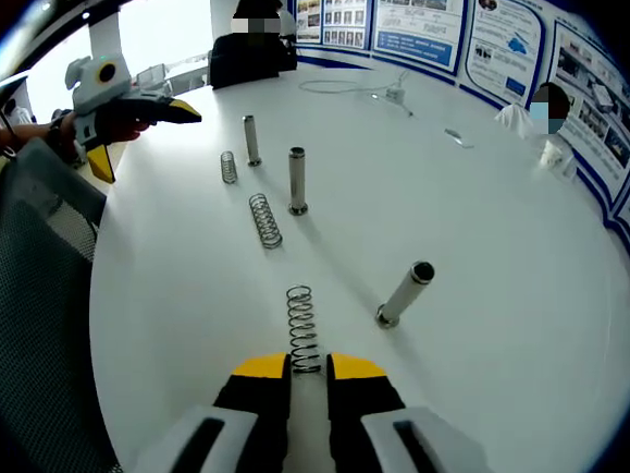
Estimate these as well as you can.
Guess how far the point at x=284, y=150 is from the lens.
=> about 27 cm
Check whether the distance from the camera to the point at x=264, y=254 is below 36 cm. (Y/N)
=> Y
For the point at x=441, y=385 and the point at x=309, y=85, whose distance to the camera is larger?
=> the point at x=309, y=85
